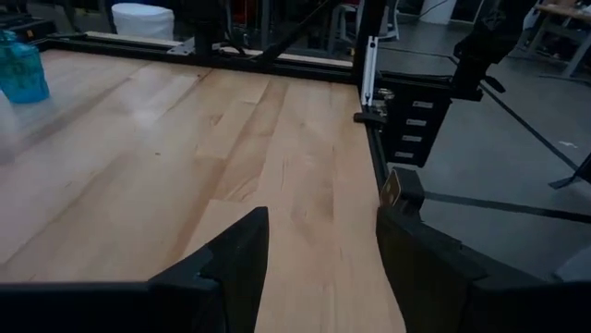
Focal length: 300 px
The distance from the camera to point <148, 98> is 53.9 centimetres.
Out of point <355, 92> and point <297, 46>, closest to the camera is point <355, 92>.
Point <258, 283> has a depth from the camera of 8.8 centimetres.
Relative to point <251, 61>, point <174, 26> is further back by 190.1 centimetres.
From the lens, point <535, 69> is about 428.5 centimetres away.
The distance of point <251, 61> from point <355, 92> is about 24.8 centimetres.
